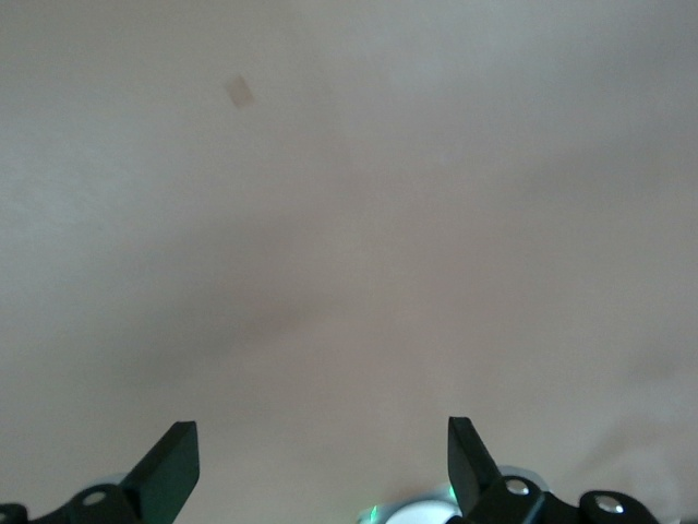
Estimate, in the real 3D scene, the distance from the point at [664, 246] to the point at [183, 401]. Give it in mm. 686mm.
how far away is the point at [183, 401] from the camera in this shot
Give it in mm. 586mm.
What's the depth to the point at [664, 246]? Give it in mm. 558mm.
please estimate depth for the point at [26, 226]
Give it in mm. 495mm.
Check whether the distance from the camera to the point at [503, 455] is below 400mm. Reply YES or NO. NO.
Find the distance between the point at [609, 317] and the camera. Give it in mm. 588mm.
